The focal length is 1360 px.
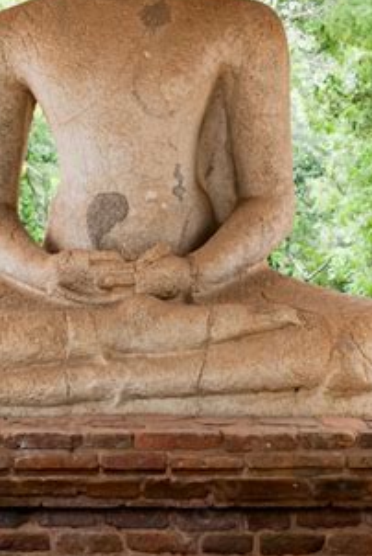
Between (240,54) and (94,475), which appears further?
(240,54)

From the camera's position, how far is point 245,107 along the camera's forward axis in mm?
4642

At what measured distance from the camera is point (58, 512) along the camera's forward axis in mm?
3899

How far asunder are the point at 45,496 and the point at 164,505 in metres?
0.34

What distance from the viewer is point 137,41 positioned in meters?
4.57

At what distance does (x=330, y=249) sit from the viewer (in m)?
14.3

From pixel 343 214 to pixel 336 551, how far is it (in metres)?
9.54

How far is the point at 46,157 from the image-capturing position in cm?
1454

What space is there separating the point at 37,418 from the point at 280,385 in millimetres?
733

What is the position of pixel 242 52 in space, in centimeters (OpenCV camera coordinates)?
(19, -76, 461)

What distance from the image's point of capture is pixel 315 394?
13.6 feet

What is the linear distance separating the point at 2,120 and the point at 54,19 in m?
0.39

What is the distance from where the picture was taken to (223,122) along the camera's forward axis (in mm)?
4734

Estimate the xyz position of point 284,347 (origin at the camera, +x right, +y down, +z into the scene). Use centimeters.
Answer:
(29, 21, 409)

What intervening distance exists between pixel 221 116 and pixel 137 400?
45.2 inches

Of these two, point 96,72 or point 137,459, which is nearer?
point 137,459

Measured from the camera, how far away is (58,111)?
457 centimetres

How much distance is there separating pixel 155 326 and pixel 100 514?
1.91 feet

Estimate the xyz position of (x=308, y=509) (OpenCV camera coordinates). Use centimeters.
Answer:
(35, 66, 389)

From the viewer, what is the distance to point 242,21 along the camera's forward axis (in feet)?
15.2
